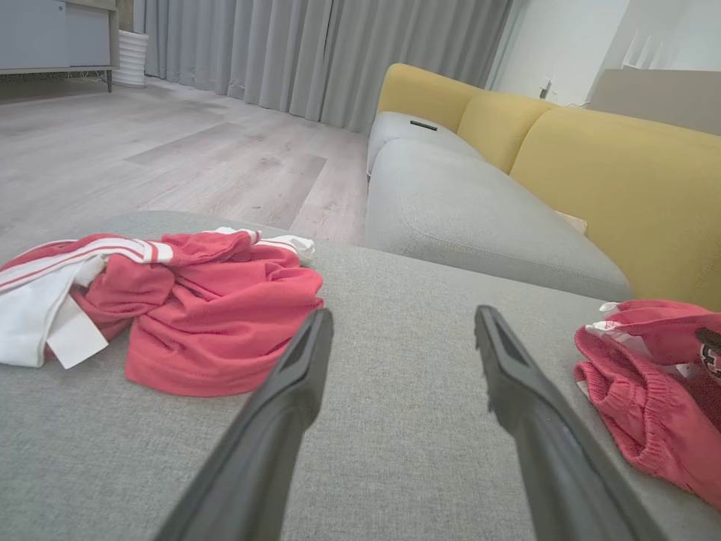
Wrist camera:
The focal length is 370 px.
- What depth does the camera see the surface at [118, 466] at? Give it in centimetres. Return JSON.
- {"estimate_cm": 18.7}
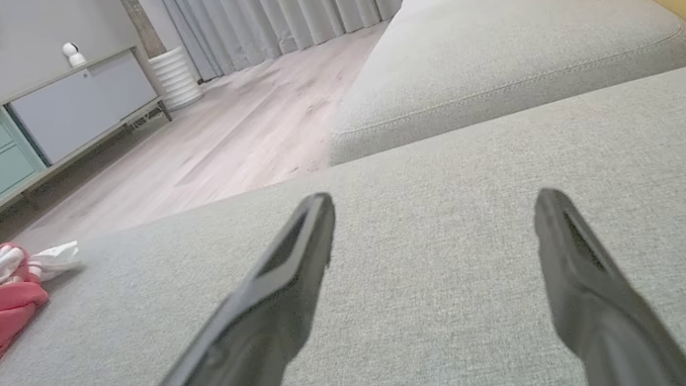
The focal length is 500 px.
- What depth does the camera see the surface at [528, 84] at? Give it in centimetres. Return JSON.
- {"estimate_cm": 62.4}
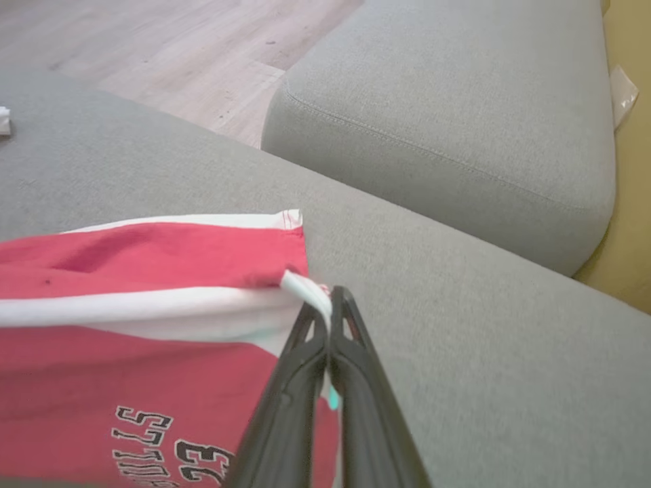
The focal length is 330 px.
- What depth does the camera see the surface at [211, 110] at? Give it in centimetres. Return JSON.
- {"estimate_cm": 104.2}
